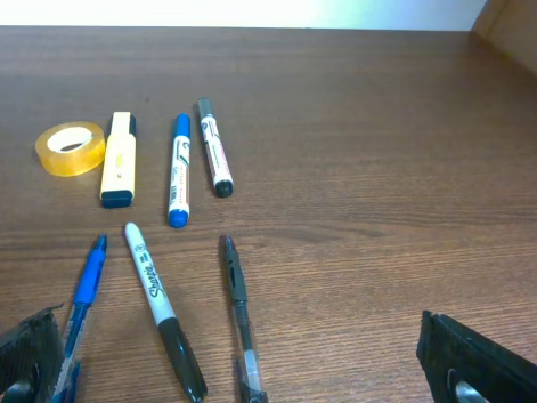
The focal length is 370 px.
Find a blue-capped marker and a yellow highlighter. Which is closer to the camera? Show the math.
Blue-capped marker: at (182, 125), depth ≈ 35.9 cm
Yellow highlighter: at (119, 164), depth ≈ 31.0 cm
Comparison: 31.0 < 35.9
Closer: yellow highlighter
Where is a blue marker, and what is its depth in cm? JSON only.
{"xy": [89, 283], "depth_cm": 23.9}
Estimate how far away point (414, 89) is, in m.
0.478
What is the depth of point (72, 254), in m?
0.265
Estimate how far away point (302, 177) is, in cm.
34.2
